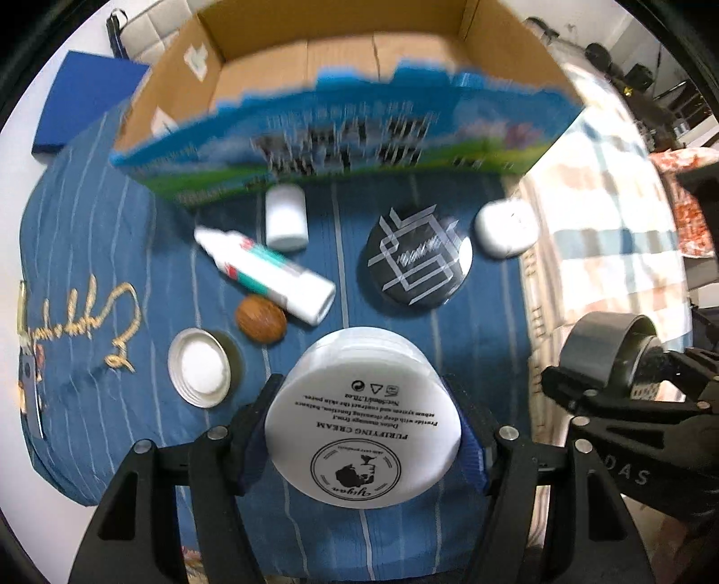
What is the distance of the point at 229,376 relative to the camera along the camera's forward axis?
0.200 m

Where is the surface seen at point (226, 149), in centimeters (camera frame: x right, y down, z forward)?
(-9.0, -10.2, 14.6)

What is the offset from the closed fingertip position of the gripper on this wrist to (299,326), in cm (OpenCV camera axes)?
(-4.9, -1.7, 8.3)

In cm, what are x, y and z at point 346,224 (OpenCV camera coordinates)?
(-1.3, -6.4, 21.7)

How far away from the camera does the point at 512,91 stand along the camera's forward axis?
4.08 inches

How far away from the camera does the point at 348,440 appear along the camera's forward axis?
0.265 ft

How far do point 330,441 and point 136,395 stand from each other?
0.897 feet

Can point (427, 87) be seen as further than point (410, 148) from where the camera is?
No

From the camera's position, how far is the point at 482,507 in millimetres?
192

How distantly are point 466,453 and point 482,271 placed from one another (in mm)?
168

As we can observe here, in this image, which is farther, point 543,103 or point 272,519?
point 272,519

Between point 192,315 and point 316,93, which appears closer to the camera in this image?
point 316,93

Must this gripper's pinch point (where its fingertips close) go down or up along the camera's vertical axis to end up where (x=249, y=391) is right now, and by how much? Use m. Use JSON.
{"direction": "down", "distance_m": 0.039}

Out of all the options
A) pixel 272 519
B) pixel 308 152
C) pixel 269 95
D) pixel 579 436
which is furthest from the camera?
pixel 272 519

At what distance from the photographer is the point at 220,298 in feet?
0.710

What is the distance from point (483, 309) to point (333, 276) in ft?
0.407

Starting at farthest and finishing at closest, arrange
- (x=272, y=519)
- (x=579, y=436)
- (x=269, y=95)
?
(x=272, y=519) → (x=269, y=95) → (x=579, y=436)

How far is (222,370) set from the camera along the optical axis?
19.9 cm

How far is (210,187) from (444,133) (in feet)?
0.615

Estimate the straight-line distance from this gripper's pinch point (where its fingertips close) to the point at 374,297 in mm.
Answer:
92

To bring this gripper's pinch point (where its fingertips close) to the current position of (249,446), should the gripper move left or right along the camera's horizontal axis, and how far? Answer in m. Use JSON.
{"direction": "left", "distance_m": 0.034}

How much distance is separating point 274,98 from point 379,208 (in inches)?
5.02

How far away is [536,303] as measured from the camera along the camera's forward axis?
20.7 cm

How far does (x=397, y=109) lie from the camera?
0.129 metres

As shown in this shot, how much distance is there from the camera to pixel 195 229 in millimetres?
222

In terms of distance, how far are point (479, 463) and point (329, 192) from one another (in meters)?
0.217

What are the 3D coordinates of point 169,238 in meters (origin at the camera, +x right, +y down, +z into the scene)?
(-0.193, -0.065, 0.222)
